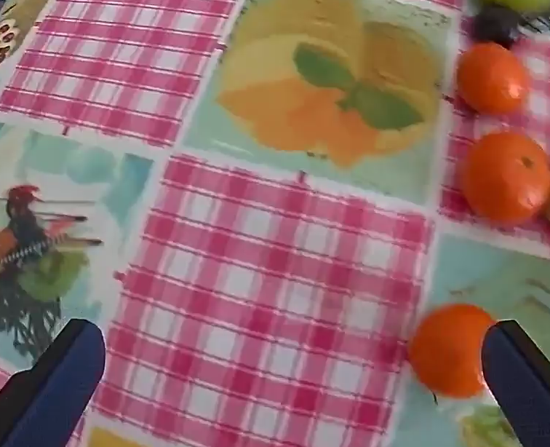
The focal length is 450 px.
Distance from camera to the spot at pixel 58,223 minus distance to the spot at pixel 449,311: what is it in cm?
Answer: 4.4 cm.
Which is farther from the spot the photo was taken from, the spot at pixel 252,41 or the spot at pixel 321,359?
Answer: The spot at pixel 252,41.
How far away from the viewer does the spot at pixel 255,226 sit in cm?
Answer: 19.1 cm.
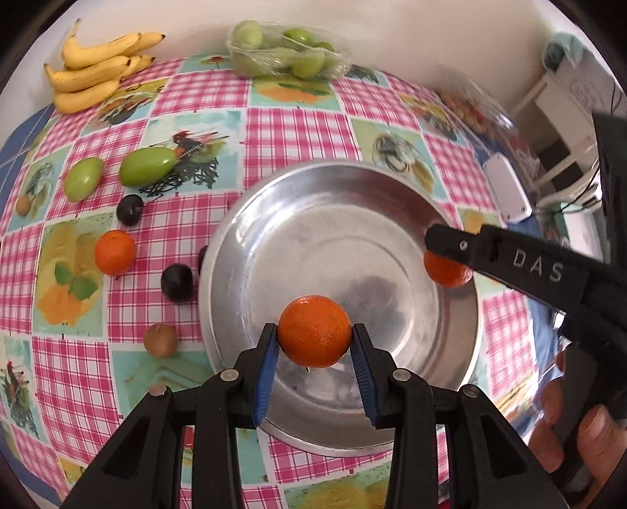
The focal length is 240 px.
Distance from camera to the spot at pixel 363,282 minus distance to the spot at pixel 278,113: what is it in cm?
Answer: -3.6 cm.
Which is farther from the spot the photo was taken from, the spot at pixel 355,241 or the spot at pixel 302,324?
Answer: The spot at pixel 355,241.
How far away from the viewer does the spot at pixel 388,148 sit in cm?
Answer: 25.8 cm.
